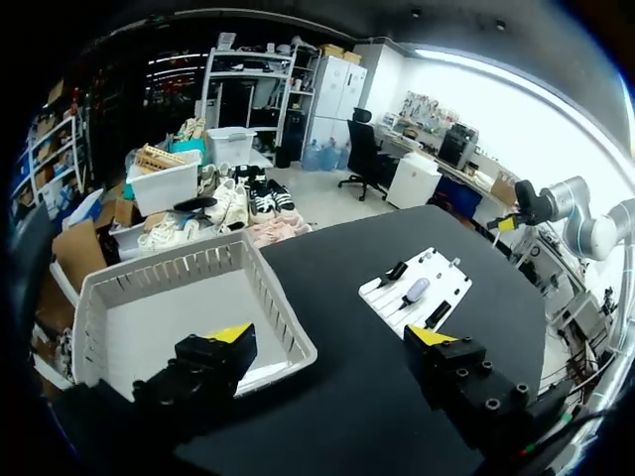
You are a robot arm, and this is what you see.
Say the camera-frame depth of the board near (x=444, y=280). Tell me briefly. 44.8cm.
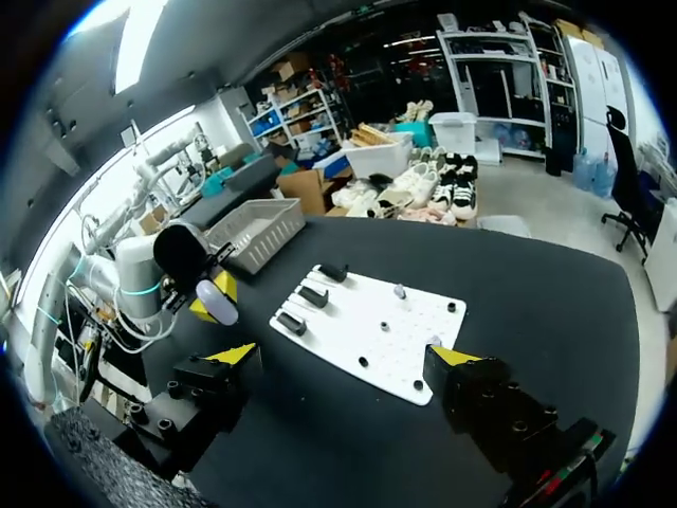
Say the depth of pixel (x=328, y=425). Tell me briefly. 23.4cm.
